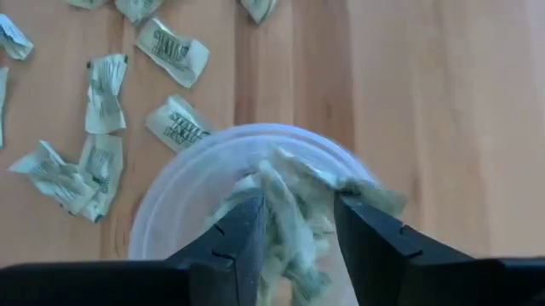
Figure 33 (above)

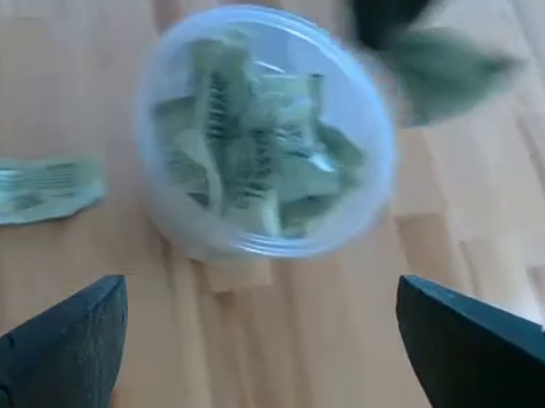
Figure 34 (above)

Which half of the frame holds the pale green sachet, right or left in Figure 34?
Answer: left
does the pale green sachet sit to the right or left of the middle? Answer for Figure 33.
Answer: left
